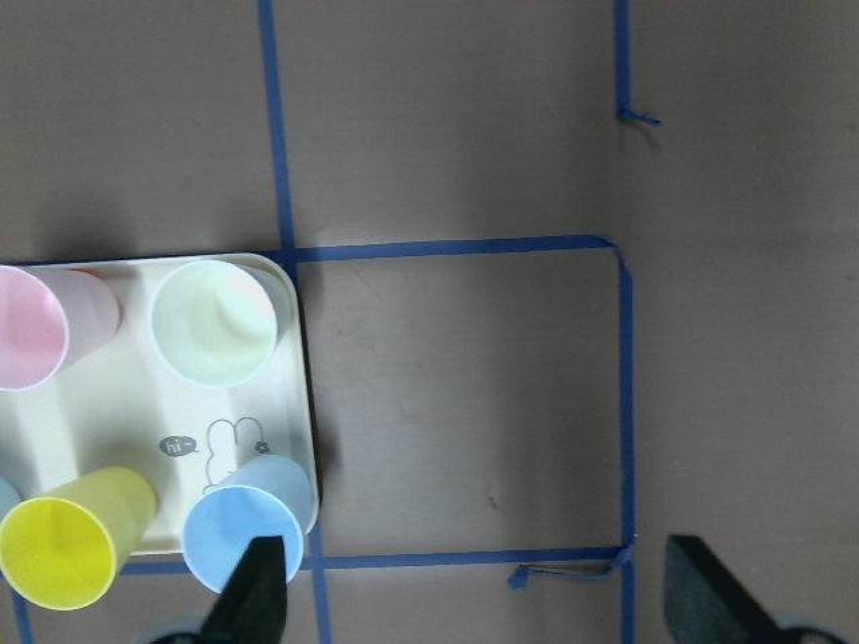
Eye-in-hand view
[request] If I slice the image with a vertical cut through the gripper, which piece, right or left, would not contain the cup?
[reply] Right
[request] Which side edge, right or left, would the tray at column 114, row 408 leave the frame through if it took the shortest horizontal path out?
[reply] Left
